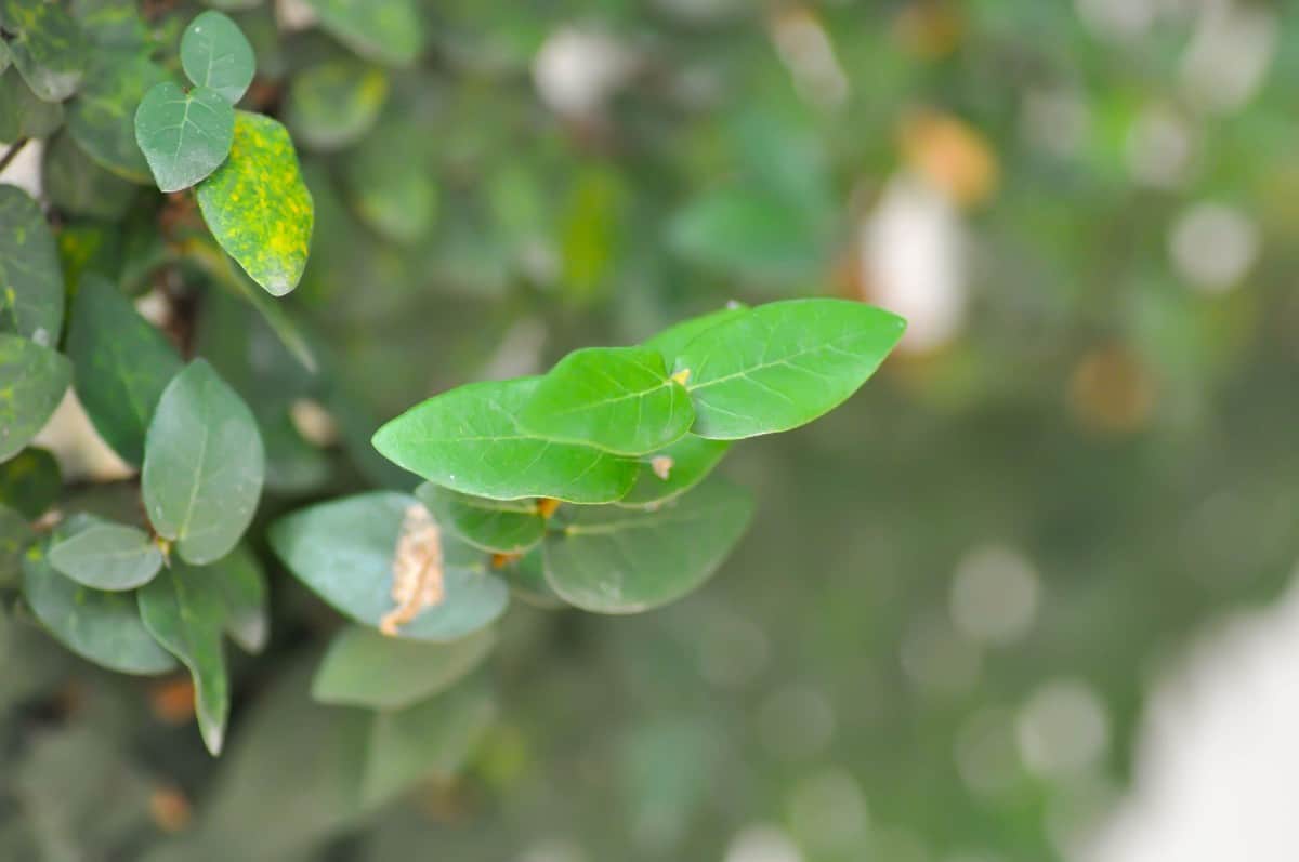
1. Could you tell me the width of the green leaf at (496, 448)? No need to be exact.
About 18 millimeters
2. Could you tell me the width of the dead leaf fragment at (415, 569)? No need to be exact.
About 9 millimeters
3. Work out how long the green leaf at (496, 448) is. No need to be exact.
About 40 millimeters
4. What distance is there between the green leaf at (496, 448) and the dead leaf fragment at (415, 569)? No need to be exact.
About 46 millimeters
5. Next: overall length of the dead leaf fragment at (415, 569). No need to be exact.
About 23 millimeters
